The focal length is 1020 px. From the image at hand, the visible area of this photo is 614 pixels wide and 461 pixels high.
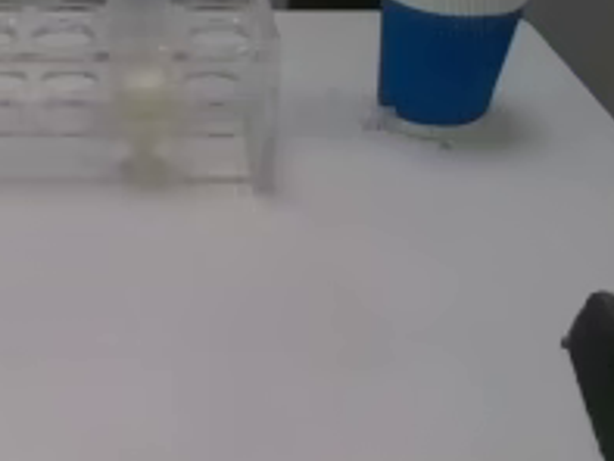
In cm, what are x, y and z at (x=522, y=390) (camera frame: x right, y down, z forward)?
(7.8, 6.1, 39.6)

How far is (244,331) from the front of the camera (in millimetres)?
407

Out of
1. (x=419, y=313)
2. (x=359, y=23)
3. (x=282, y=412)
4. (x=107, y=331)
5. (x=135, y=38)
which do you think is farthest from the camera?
(x=359, y=23)

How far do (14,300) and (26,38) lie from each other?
166 millimetres

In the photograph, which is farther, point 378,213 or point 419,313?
point 378,213

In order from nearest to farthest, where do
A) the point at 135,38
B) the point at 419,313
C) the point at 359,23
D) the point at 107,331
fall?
the point at 107,331
the point at 419,313
the point at 135,38
the point at 359,23

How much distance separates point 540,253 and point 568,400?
0.330ft

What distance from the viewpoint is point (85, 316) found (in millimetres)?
405

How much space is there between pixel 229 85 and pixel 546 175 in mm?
165

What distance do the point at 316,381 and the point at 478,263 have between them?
11.4 cm

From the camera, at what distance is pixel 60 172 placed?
494mm

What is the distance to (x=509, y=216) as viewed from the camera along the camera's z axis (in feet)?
1.657

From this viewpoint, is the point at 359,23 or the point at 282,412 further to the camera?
the point at 359,23

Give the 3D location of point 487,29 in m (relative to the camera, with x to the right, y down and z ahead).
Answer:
(0.085, -0.097, 0.541)

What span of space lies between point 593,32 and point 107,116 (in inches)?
53.16

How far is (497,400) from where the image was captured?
0.389 m

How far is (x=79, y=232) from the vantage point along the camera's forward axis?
0.458 metres

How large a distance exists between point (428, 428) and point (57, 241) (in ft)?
0.606

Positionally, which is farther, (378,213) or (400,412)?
(378,213)

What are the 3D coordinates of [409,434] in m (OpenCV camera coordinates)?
(0.036, 0.073, 0.368)

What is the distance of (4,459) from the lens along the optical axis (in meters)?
0.331

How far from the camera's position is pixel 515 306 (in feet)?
1.449

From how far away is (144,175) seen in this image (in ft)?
1.639
